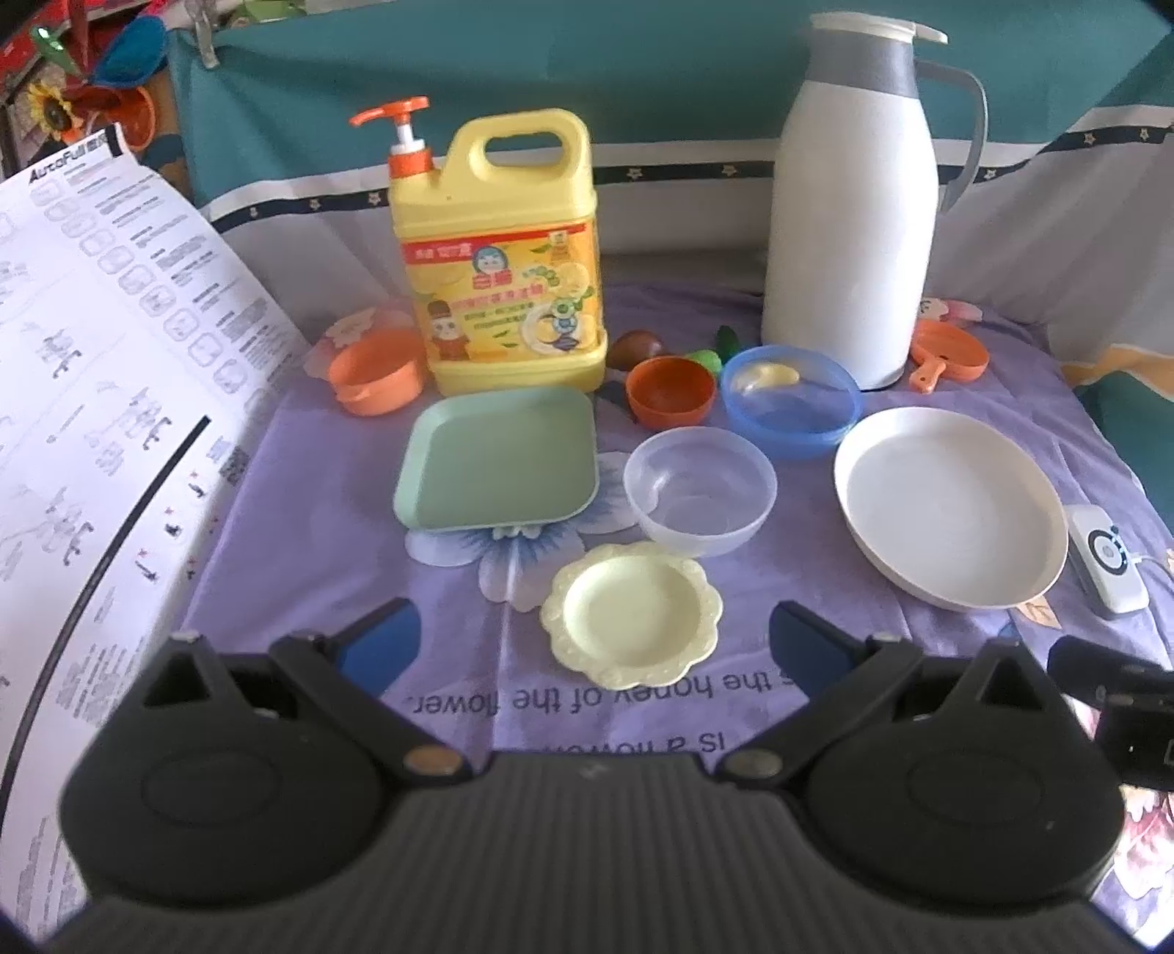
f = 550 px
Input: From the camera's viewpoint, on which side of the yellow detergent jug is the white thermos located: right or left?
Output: right
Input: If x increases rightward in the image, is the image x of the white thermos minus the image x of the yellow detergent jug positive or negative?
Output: positive
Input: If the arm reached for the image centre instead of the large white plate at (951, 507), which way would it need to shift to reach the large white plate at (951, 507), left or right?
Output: right
